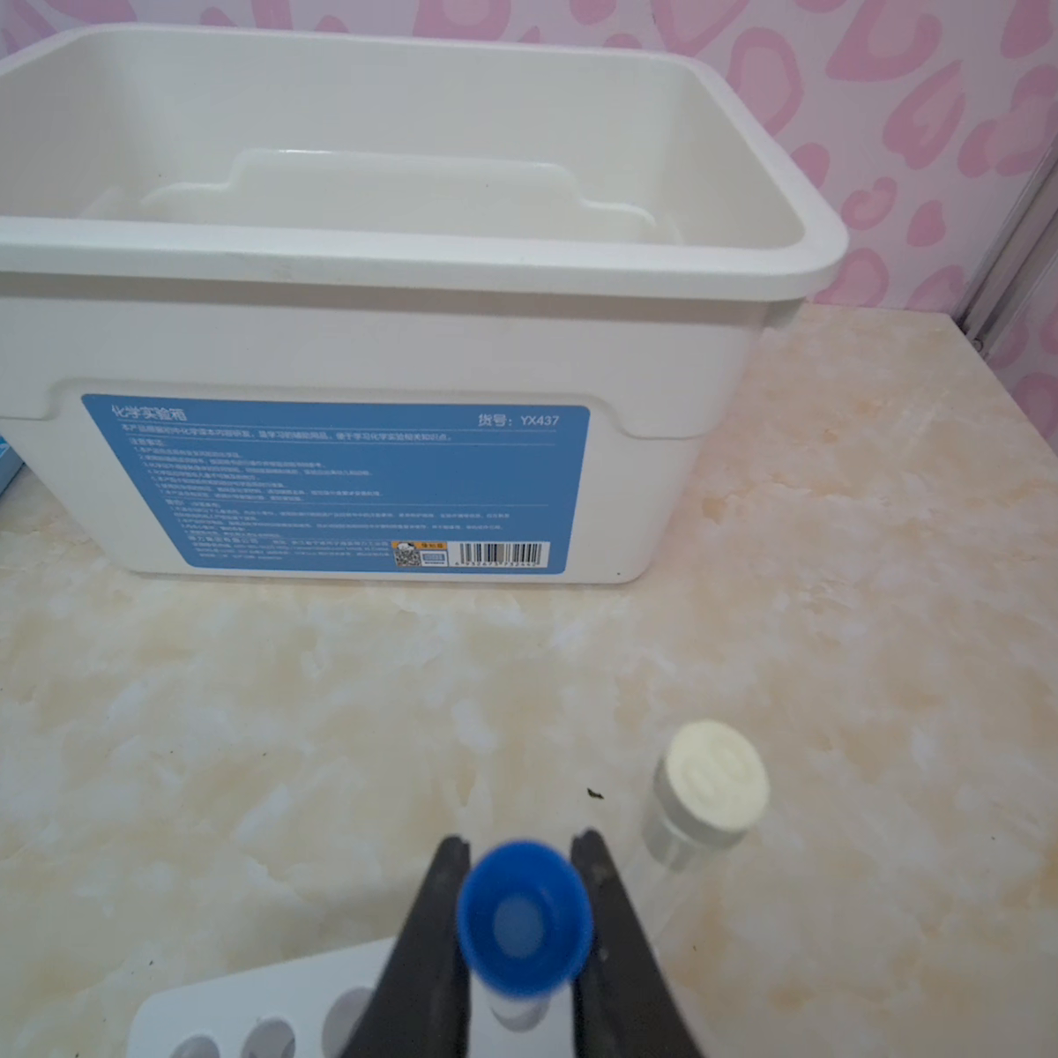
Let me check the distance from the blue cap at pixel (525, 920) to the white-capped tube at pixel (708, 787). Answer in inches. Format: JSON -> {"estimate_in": 1.2}
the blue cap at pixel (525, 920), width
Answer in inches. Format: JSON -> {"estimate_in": 0.6}
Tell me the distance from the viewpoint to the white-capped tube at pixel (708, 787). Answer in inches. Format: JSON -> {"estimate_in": 3.2}
